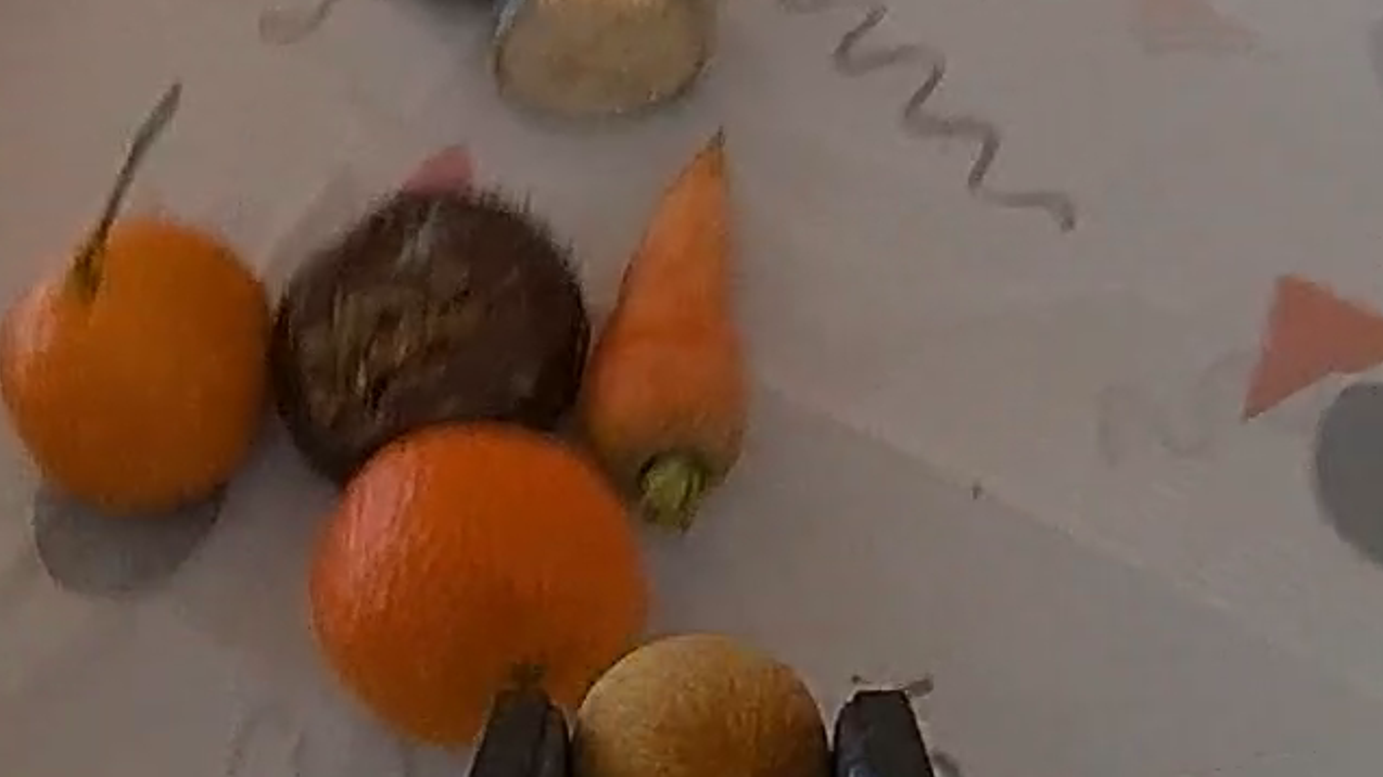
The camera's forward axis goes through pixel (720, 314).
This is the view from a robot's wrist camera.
Prompt: Express the location of the carrot relative to the camera as a 3D vector in centimeters, with the axes being x right, y down, z forward.
Response: (-0.3, -0.5, 17.6)

